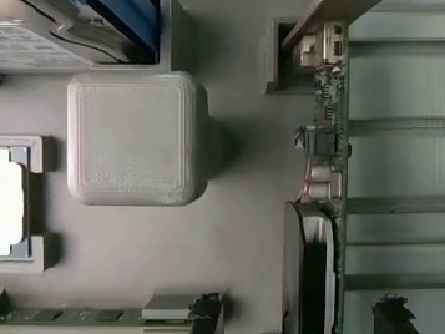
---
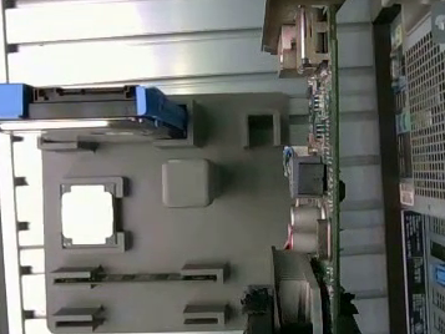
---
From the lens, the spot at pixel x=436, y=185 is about 0.32 m away.
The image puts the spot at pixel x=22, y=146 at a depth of 0.46 m.
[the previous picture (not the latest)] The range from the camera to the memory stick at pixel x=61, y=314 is 0.24 m.
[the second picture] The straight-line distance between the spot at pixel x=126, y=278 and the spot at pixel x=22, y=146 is 0.15 m.
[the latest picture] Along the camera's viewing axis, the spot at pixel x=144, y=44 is 0.45 m out.
